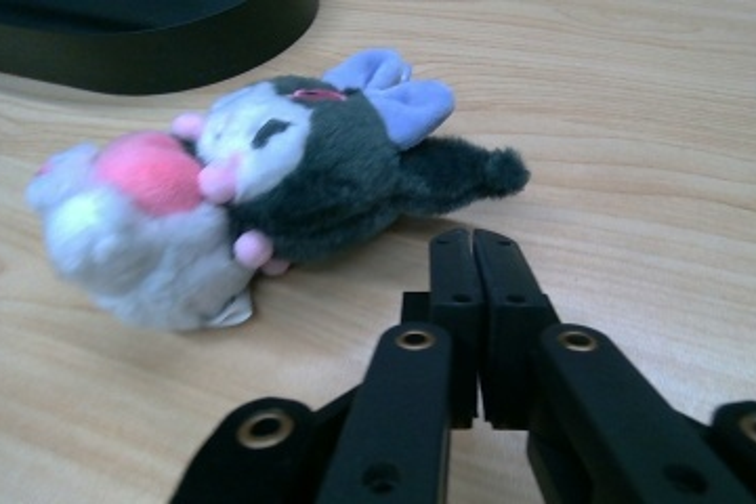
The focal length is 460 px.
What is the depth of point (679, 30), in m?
0.238
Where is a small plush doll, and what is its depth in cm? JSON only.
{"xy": [133, 229], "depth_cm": 10.5}
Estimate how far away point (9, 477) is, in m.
0.121
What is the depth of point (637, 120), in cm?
19.7
